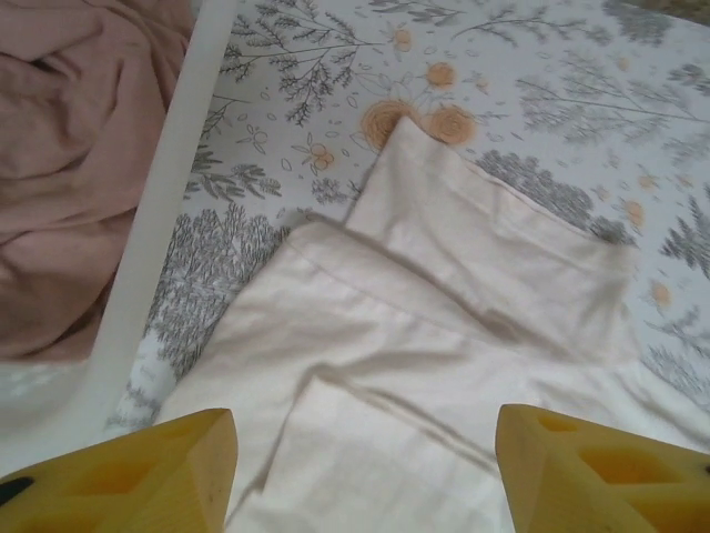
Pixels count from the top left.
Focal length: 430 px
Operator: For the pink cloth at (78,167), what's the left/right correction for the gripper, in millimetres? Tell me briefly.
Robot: 144 mm to the left, roughly.
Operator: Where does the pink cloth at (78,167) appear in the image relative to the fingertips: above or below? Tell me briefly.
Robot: The pink cloth at (78,167) appears above the fingertips in the image.
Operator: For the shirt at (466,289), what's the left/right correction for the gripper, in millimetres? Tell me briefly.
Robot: 65 mm to the right, roughly.
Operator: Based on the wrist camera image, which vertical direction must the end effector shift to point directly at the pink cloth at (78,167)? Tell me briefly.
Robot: Direction: up.
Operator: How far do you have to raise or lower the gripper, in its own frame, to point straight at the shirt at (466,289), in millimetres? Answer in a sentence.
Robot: Shift 59 mm down.
